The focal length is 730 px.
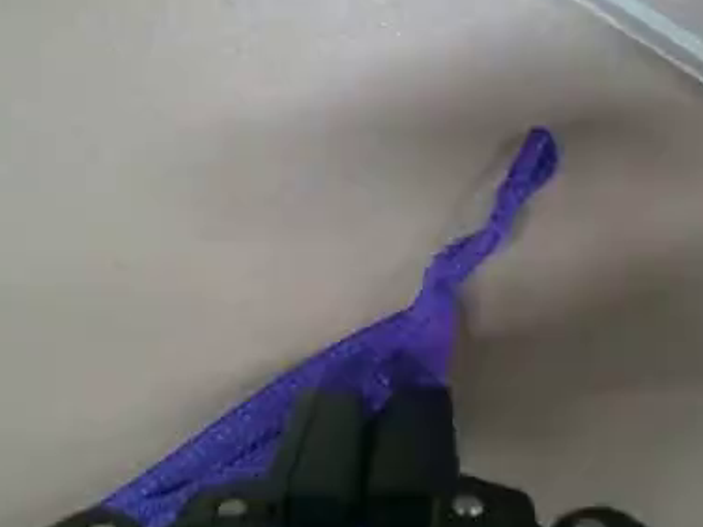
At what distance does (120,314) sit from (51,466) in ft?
0.18

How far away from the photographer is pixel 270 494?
11.3cm

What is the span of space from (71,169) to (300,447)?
0.11 m

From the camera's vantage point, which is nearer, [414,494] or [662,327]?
[414,494]

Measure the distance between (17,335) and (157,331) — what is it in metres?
0.04

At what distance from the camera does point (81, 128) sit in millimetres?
194

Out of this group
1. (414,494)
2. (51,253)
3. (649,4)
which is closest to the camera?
(414,494)

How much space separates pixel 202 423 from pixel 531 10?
14.2 centimetres

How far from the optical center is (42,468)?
22.7cm

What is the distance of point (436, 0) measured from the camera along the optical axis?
0.544ft

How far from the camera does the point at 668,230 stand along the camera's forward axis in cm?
16.9

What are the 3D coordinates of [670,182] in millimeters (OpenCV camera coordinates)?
(76, -19, 166)

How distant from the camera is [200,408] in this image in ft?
0.69

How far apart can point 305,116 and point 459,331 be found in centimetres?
6.7

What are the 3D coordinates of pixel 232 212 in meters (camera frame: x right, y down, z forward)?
(-0.030, -0.014, 0.192)

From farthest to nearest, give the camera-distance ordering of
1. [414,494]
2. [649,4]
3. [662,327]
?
[662,327]
[649,4]
[414,494]

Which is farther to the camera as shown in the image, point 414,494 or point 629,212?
point 629,212

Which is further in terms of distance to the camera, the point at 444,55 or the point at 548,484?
the point at 548,484

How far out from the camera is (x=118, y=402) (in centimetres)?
21.5

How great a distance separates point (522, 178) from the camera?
17.1cm

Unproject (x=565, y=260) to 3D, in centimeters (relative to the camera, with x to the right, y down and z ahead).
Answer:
(5.3, -0.1, 17.7)

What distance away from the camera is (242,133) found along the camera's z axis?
18.5cm

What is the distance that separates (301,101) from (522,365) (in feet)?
0.29
